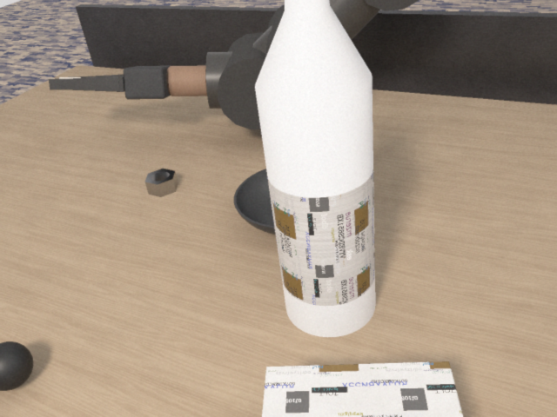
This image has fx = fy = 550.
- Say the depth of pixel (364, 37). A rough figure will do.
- Around 986 mm.
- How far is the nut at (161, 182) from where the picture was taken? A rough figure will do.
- 742 mm.
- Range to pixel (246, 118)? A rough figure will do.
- 788 mm or so.
